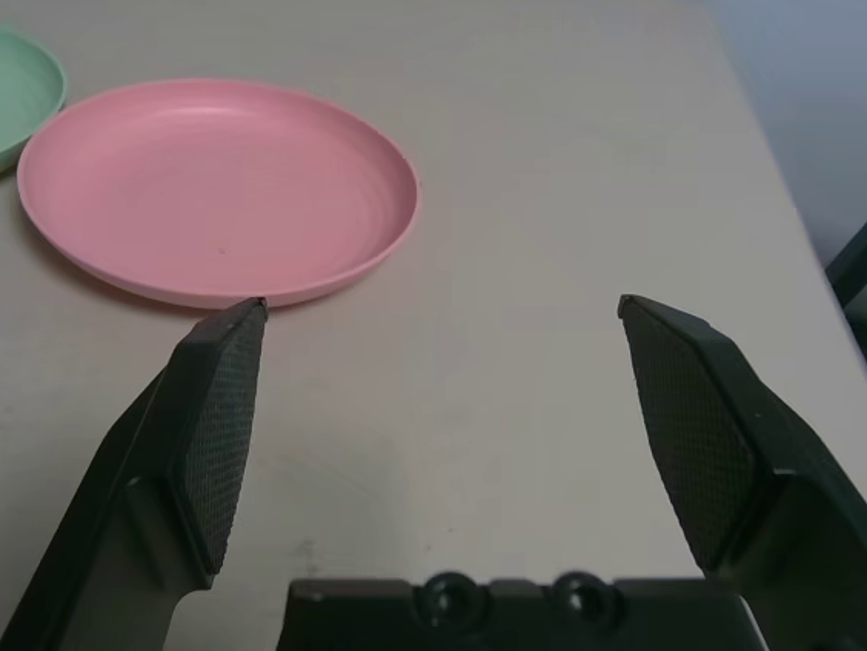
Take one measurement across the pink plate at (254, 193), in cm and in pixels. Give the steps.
Real size ≈ 18.3 cm
Endpoints: (19, 193), (420, 193)
Size in the image = 420 - 19 = 401 px
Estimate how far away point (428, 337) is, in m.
0.27
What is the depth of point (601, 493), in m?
0.23
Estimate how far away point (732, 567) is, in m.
0.08
